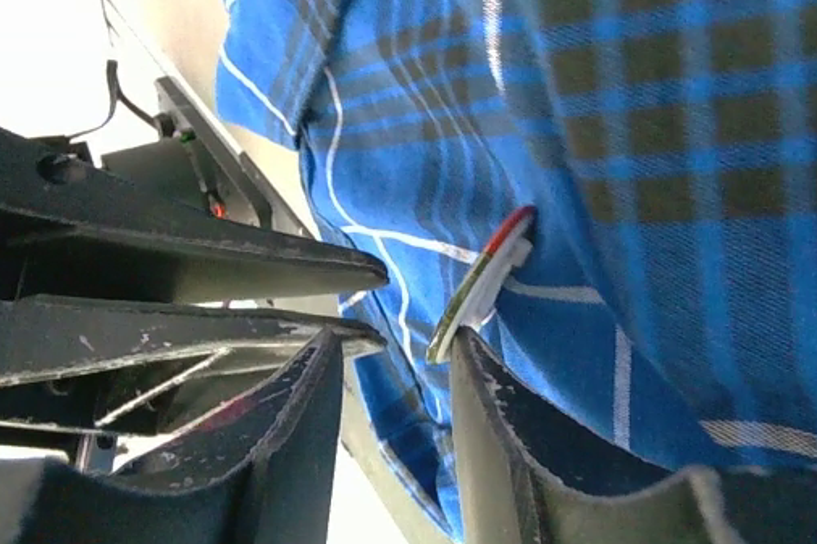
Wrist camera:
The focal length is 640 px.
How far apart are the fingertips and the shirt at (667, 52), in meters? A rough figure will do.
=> Distance is 0.09 metres.
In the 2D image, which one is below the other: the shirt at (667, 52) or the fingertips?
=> The fingertips appear below the shirt at (667, 52) in the 2D image.
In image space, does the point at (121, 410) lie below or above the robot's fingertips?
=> In the image, the point at (121, 410) is below the robot's fingertips.
